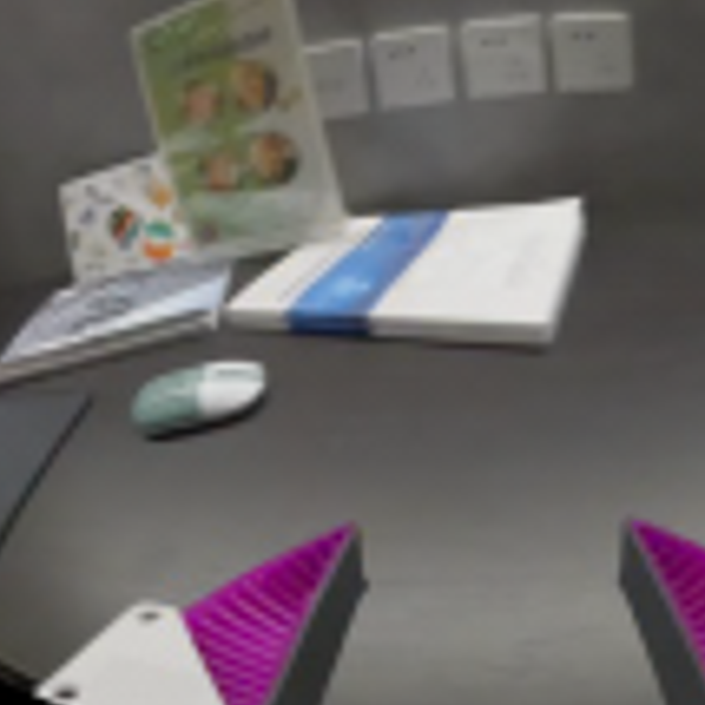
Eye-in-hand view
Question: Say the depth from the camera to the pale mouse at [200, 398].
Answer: 0.410 m

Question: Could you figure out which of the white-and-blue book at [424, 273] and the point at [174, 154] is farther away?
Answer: the point at [174, 154]

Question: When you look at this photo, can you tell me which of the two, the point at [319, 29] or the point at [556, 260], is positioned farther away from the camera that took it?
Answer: the point at [319, 29]

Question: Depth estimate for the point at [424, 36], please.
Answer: 0.572 m

